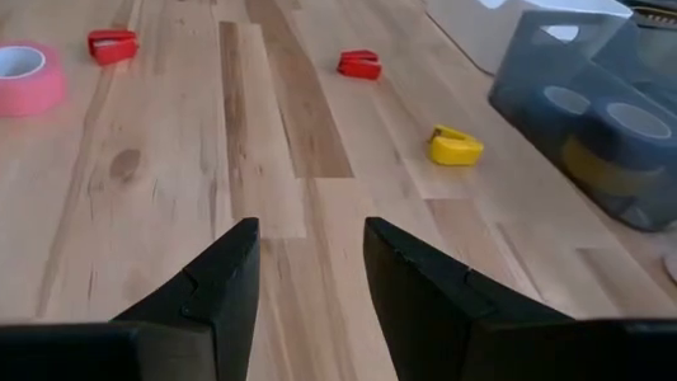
1. What advance is still needed to bring the fingertips level with the grey bin at x=588, y=100? I need it in cm.
22.1 centimetres
2. What's the sideways correction so the jaws line up with the grey bin at x=588, y=100? I need it in cm.
23.0 centimetres right
3. Operator check: the white bin at x=478, y=5 left or right of TCP?
right
4. Give me the range from the camera to the white bin at x=478, y=5. I need it in cm.
44.7 centimetres
